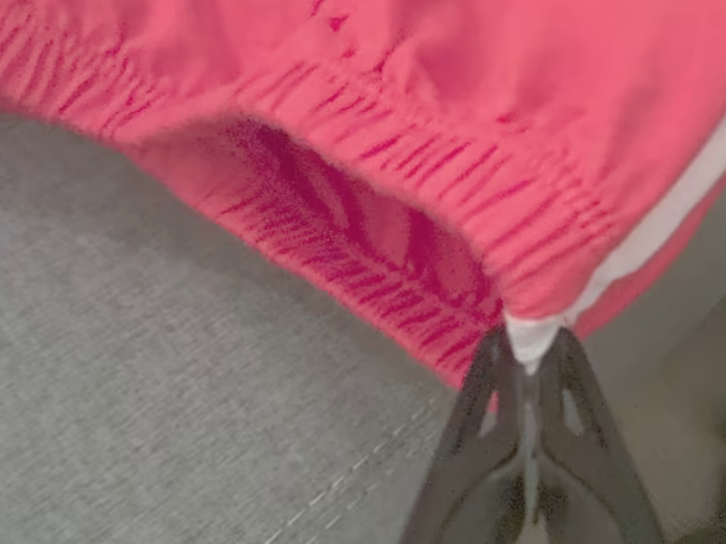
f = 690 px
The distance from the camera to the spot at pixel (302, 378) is 18 cm.
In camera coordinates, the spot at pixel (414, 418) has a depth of 18 cm.
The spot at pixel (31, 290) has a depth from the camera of 17 cm.
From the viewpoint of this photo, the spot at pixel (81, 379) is 17 cm away.
